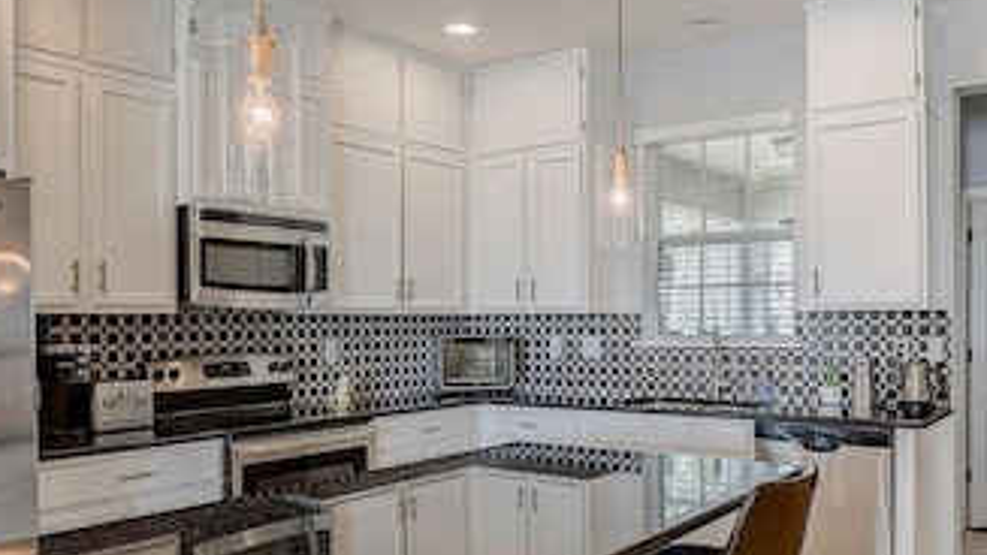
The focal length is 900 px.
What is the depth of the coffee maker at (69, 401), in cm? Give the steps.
Edge pixels: (65, 352), (68, 449)
True size ≈ 35.4 cm
Size in pixels = √((68 − 65)² + (449 − 352)²) = 97 px
Depth = focal length × true size ÷ size in pixels = 900 × 35.4 ÷ 97 = 328.5 cm
